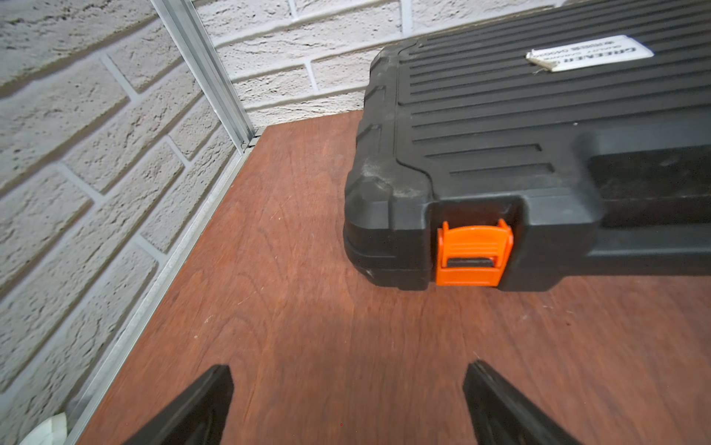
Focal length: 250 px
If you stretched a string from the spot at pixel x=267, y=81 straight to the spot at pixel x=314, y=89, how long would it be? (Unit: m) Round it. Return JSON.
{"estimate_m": 0.08}
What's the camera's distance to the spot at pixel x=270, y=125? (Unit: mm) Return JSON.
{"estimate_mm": 468}
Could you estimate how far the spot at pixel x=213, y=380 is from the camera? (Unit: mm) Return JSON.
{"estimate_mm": 80}
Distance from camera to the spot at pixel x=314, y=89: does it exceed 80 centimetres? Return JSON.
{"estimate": false}
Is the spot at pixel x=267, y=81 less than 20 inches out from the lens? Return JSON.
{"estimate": true}
